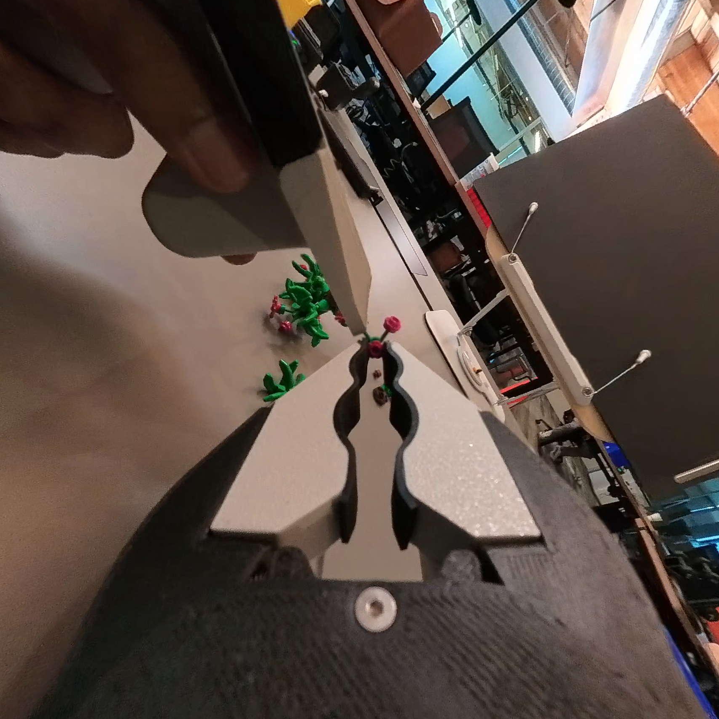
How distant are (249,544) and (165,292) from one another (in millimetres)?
154

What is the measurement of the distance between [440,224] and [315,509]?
3.638 m

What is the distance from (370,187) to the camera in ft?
1.734

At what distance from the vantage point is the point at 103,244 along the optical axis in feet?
0.542

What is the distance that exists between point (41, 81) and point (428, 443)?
0.136 meters

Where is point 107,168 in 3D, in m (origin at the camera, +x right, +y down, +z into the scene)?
(-0.128, -0.097, 0.189)

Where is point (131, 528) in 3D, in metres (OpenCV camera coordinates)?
(-0.077, 0.059, 0.119)

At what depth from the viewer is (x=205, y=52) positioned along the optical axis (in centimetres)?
8.4

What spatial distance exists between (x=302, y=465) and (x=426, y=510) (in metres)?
0.029

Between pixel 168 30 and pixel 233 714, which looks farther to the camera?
pixel 168 30

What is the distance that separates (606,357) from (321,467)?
45.0 centimetres

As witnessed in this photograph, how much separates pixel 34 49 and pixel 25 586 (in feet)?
0.463

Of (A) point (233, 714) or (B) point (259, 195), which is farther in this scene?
(B) point (259, 195)

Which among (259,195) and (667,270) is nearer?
(259,195)

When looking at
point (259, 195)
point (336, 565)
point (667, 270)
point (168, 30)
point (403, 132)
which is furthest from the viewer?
point (403, 132)

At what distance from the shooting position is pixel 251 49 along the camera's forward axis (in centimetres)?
7.6

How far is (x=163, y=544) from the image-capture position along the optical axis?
6.3 centimetres

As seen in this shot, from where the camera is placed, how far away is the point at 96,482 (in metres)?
0.119

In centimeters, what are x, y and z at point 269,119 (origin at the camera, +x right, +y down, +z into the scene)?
(-2.0, -5.6, 8.5)

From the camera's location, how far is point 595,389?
39.3 centimetres

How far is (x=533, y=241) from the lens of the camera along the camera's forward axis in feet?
1.466

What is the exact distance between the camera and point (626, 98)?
13.130ft

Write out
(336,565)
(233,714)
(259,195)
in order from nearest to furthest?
(233,714), (259,195), (336,565)
